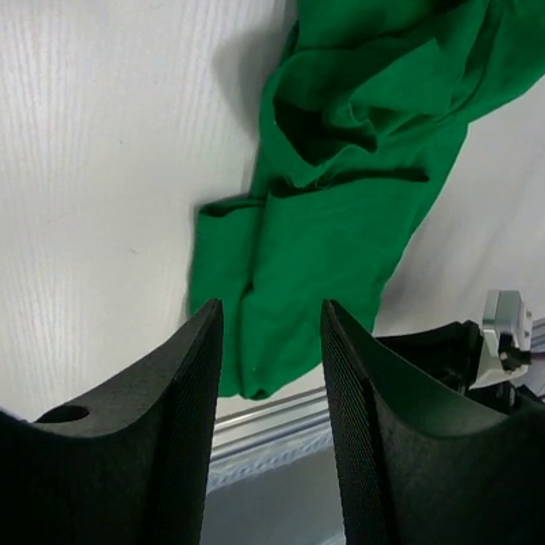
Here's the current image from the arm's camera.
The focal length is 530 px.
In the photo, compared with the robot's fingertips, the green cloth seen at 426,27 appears higher.
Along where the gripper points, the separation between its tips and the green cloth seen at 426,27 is 200 mm.
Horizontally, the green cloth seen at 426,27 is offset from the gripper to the right.
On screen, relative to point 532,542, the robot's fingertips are higher.
